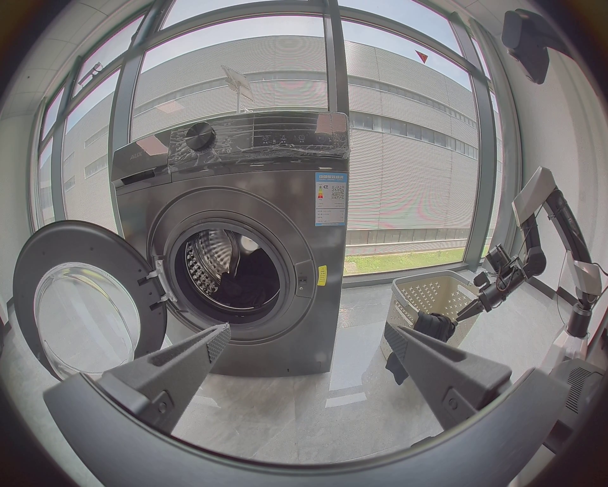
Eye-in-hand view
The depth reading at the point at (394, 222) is 1035 mm.
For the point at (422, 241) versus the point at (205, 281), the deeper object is the point at (422, 241).
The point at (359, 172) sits 898 mm from the camera.
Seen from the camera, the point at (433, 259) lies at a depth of 1216 mm.
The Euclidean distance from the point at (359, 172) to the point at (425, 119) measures 680 mm.
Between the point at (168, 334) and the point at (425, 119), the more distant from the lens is the point at (425, 119).
